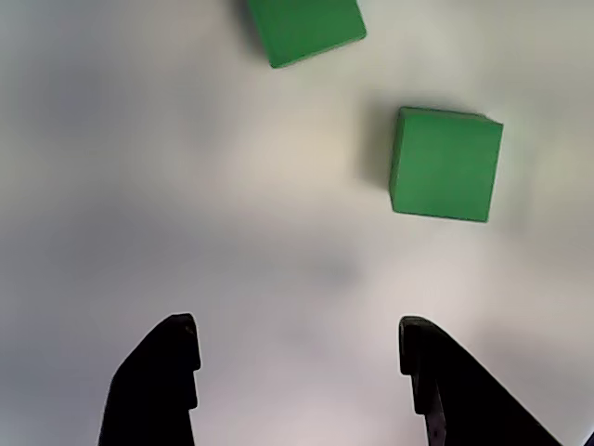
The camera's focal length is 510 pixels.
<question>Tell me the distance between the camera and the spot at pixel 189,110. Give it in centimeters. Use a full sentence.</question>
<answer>The spot at pixel 189,110 is at a depth of 13.0 centimeters.</answer>
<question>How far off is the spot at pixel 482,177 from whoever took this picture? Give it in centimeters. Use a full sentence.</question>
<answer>Measured from the camera, the spot at pixel 482,177 is 10.7 centimeters away.</answer>
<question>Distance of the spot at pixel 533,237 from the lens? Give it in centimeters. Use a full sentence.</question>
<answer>The camera's distance to the spot at pixel 533,237 comes out to 13.7 centimeters.</answer>
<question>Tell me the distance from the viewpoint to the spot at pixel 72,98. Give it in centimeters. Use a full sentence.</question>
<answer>As far as I can tell, the spot at pixel 72,98 is 13.0 centimeters from the camera.</answer>
